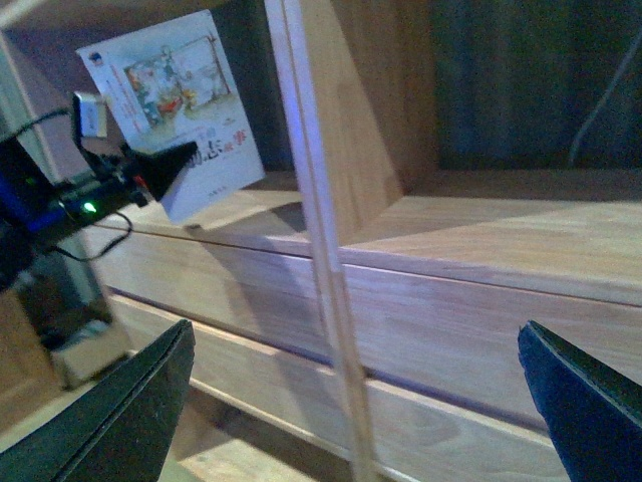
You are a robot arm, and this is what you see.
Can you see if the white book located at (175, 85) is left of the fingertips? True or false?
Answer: true
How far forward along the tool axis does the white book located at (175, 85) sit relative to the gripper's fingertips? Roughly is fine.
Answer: 0.38 meters from the fingertips.
